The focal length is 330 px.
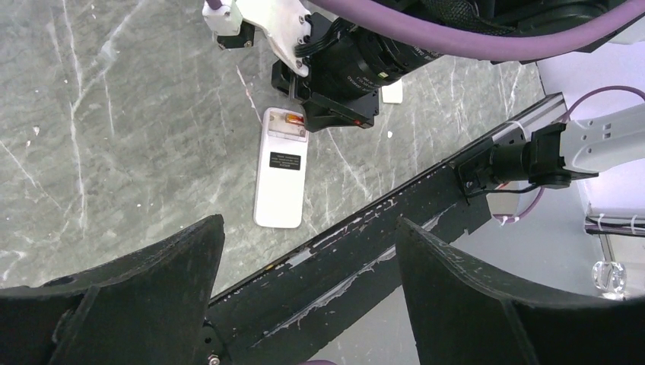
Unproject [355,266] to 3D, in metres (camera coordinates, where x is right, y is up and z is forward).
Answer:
(0.044, -0.106, 0.427)

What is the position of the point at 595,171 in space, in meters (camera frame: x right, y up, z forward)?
(0.348, 0.017, 0.411)

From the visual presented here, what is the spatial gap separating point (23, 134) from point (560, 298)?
0.371 m

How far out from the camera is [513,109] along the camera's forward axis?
2.013 feet

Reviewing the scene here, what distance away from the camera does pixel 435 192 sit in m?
0.501

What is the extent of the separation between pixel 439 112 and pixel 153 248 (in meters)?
0.495

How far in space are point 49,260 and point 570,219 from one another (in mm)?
866

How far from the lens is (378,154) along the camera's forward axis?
453 mm

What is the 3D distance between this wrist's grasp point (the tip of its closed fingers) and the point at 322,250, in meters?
0.264

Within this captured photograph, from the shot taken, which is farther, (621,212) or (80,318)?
(621,212)

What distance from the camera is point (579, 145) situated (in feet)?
1.339

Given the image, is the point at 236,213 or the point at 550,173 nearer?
the point at 236,213

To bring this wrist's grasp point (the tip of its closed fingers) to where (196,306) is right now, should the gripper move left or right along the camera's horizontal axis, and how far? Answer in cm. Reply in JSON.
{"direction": "left", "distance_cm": 3.9}

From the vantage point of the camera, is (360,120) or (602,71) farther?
(602,71)

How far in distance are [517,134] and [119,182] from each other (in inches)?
25.02

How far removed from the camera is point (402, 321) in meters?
0.456

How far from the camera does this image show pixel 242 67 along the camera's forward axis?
36.6 centimetres

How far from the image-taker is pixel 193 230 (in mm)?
118

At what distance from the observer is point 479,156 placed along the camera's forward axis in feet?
1.768

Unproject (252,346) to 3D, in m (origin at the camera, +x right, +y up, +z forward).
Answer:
(-0.075, -0.176, 0.354)

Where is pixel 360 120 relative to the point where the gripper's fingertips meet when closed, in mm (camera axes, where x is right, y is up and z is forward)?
(40, 74, 140)

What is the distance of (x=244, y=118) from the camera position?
1.199 feet

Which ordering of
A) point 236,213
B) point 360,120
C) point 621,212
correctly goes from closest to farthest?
point 360,120
point 236,213
point 621,212

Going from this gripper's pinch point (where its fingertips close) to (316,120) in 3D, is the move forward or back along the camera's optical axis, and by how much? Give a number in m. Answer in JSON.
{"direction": "forward", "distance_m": 0.193}

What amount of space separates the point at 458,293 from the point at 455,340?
0.039ft

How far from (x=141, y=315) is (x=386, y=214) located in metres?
0.396

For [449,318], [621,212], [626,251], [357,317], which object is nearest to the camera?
[449,318]
